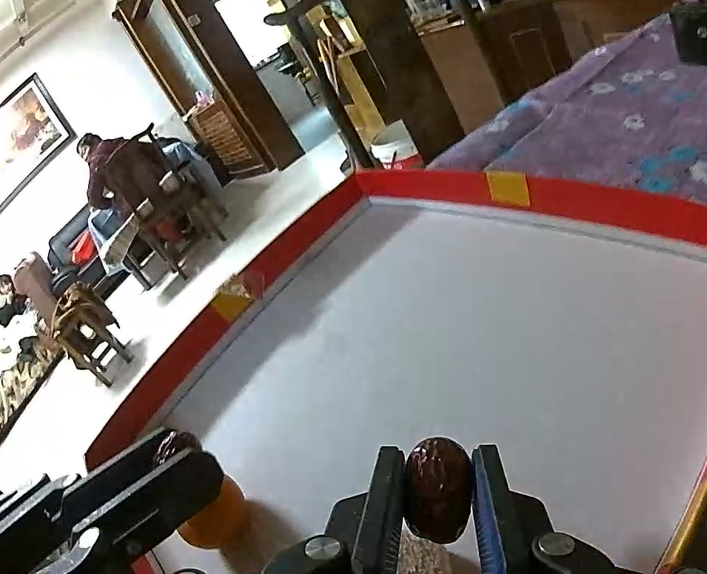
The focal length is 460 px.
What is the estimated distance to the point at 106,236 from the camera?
9.799 feet

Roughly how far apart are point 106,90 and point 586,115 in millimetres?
5296

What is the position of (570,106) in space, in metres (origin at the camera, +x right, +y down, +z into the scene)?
(0.175, -0.159, 0.334)

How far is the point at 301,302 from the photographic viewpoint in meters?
0.274

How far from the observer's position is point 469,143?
35.1 cm

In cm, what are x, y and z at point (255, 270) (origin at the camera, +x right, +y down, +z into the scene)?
(-6.3, -1.1, 28.8)

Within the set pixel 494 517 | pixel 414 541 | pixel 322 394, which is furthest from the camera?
pixel 322 394

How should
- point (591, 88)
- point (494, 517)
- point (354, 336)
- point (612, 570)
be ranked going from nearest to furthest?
point (612, 570)
point (494, 517)
point (354, 336)
point (591, 88)

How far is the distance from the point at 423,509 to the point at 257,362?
0.544 feet

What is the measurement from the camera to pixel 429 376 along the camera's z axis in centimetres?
18.5

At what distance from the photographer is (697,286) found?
0.485 ft

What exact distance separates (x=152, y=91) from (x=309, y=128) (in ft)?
6.615

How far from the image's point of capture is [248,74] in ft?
11.250

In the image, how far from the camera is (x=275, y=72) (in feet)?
14.373

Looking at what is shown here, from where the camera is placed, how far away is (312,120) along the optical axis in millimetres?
4385

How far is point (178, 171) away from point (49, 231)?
2.213m

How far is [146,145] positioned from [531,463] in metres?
3.260

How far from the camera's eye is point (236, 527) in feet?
0.540

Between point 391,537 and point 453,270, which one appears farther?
point 453,270

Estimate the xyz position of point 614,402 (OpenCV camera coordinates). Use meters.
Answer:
(0.089, 0.039, 0.134)

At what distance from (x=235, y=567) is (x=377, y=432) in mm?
84

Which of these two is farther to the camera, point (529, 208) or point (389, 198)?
point (389, 198)

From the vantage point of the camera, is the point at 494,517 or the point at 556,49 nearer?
the point at 494,517
